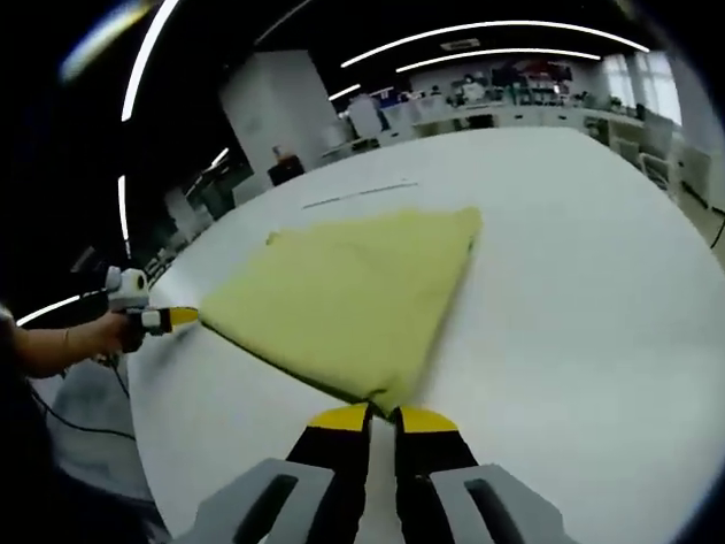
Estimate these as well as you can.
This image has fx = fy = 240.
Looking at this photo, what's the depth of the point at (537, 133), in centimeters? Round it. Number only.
50
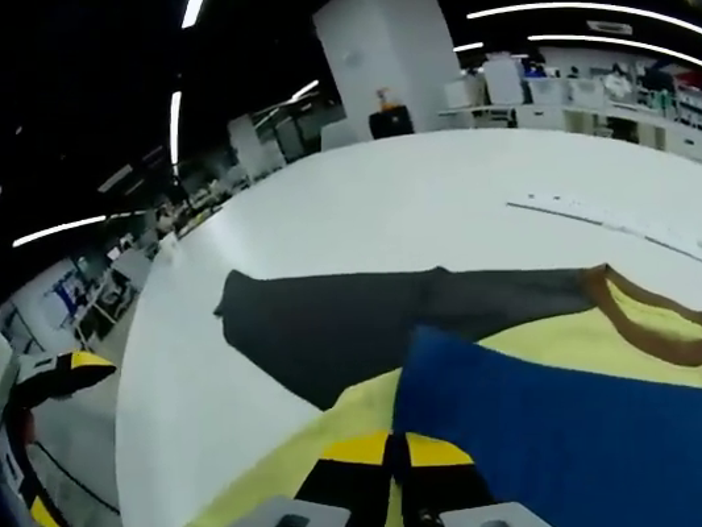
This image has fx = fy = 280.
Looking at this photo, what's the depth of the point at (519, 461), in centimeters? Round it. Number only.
8
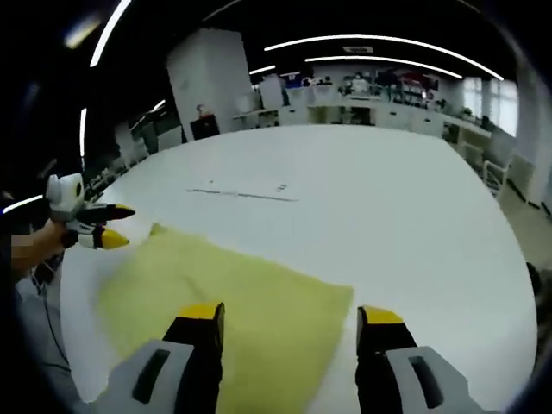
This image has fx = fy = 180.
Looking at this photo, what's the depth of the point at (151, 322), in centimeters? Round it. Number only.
15
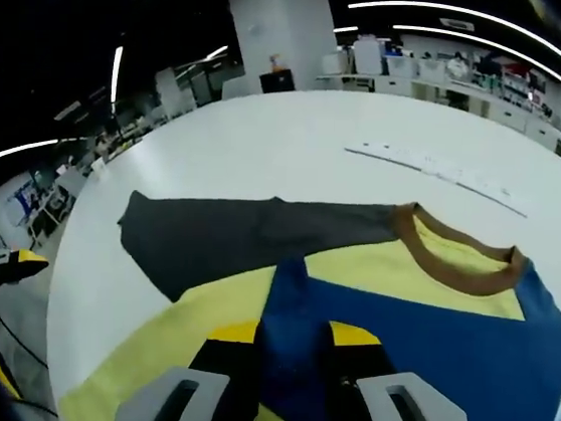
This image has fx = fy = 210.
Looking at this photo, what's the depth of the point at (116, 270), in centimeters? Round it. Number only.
20
